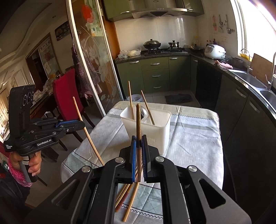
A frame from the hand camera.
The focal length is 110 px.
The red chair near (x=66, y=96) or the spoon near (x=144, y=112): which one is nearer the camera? I'd say the spoon.
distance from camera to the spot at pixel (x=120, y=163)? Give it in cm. 8 centimetres or so.
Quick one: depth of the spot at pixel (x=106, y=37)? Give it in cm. 125 centimetres from the camera.
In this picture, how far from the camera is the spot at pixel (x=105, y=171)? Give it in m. It's about 0.07 metres away.
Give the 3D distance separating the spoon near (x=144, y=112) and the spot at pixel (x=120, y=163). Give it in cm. Close to 24 centimetres.
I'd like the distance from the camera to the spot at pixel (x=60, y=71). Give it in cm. Approximately 222 centimetres.
